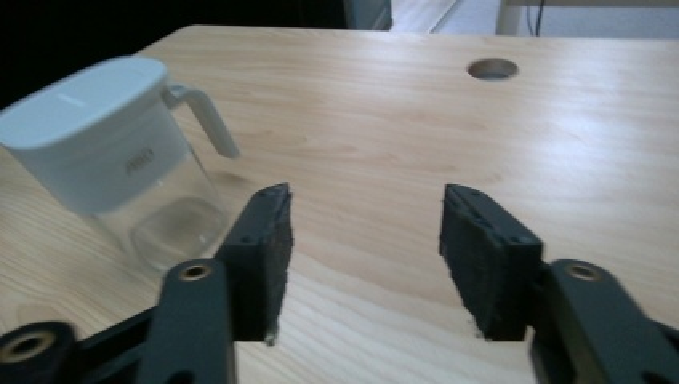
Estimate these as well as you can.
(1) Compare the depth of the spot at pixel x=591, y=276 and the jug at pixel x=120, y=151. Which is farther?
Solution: The jug at pixel x=120, y=151
